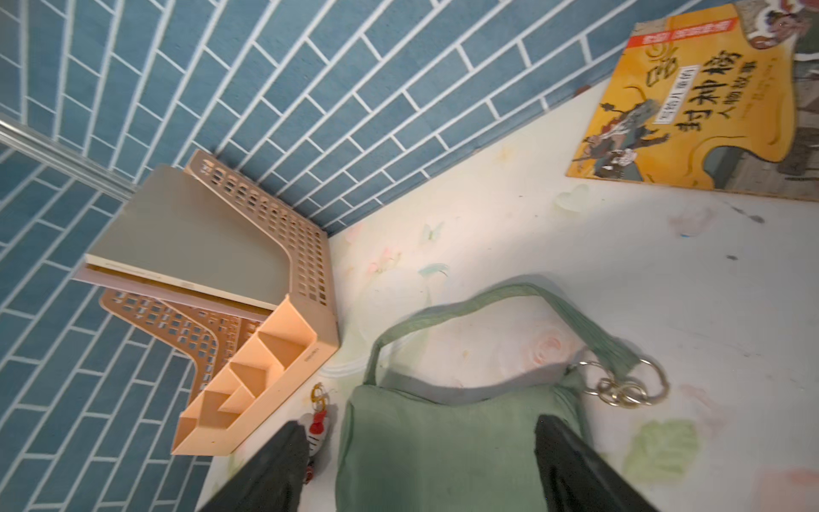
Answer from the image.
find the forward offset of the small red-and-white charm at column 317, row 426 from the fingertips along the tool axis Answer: About 19 cm, forward only.
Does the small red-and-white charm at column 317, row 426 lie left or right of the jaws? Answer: Left!
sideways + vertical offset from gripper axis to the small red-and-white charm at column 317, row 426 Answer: Move 13 cm to the left and 26 cm down.
